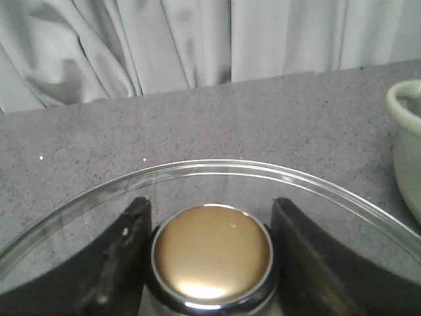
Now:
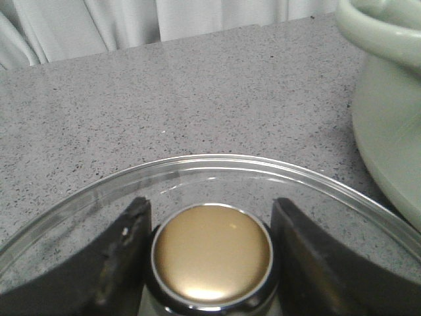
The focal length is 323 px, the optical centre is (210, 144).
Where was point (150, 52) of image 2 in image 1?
[224, 91]
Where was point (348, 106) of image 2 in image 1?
[391, 149]
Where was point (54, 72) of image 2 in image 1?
[150, 103]
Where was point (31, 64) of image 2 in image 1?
[129, 95]
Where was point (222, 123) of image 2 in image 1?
[287, 154]
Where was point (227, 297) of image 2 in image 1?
moved
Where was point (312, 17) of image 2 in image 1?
[361, 68]
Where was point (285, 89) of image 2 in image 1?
[338, 130]
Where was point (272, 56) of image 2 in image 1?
[326, 101]
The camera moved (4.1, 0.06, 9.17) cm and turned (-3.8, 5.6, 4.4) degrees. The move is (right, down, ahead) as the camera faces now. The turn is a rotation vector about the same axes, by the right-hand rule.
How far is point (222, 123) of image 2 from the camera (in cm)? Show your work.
Match in image 1: (287, 154)
Lens distortion: small
Corrected for the turn = (287, 154) rotated by (3.8, -5.6, -4.4) degrees = (254, 128)
Disparity in x = 254 - 222 = 32 px
Pixels from centre = 254 - 210 = 44 px
Depth = (focal length * move right - pixels from centre * move ahead) / disparity = (323 * 4.1 - 44 * 9.17) / 32 = (1324.3 - 403.48) / 32 = 920.82 / 32 = 28.8 cm
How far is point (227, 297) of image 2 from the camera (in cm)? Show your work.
Match in image 1: it moved, so can't triangulate
Estimated depth ~ 7.8 cm
